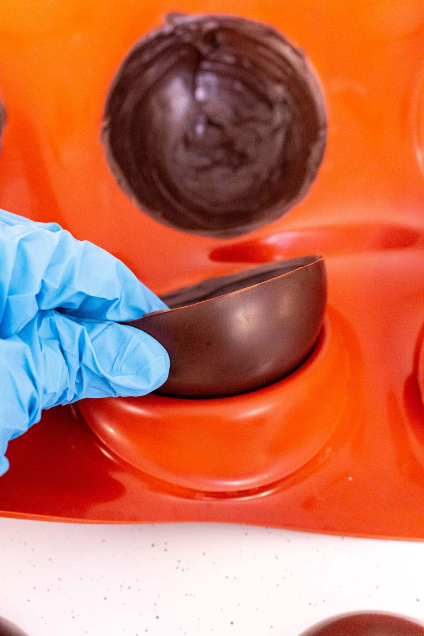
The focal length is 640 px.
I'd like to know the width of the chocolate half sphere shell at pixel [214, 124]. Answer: approx. 6.9 centimetres
